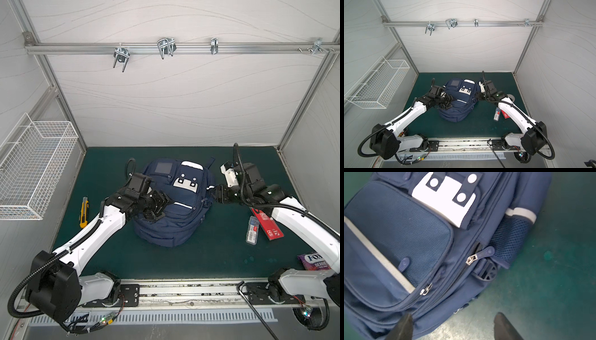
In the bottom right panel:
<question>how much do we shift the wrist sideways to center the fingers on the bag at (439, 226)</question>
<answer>15 millimetres left</answer>
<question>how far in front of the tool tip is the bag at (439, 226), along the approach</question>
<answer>about 144 millimetres</answer>
